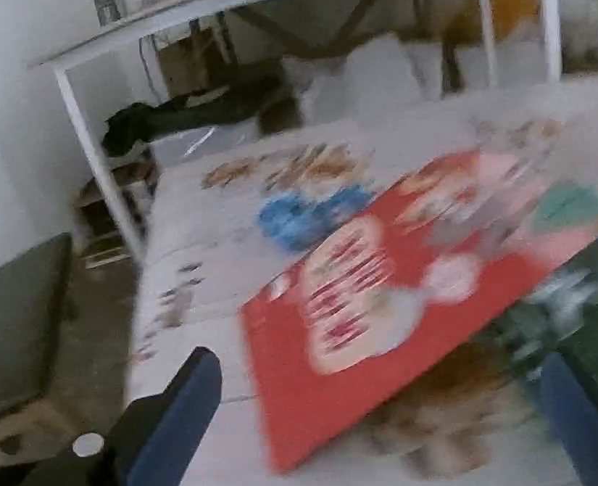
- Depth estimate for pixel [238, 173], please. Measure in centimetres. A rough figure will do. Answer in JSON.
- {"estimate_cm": 57}
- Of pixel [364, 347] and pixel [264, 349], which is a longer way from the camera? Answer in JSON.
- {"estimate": "pixel [264, 349]"}
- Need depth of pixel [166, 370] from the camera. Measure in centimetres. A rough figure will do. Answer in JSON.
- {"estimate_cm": 29}
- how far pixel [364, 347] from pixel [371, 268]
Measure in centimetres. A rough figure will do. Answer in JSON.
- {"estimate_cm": 5}
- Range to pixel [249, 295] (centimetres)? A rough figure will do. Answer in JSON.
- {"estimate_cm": 33}
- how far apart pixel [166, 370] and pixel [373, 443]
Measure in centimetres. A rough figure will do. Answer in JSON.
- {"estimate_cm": 15}
